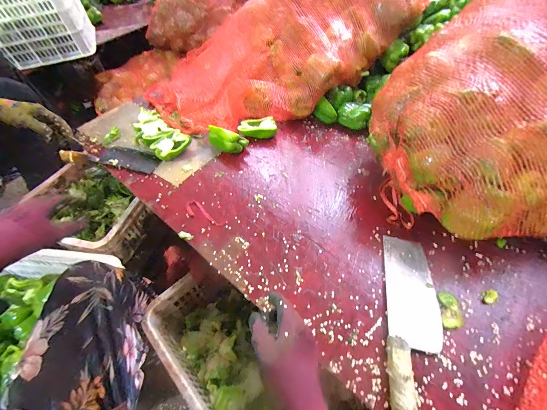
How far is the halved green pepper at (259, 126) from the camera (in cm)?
77.3
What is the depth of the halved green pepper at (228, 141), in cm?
73.4
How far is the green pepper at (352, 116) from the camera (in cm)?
79.1
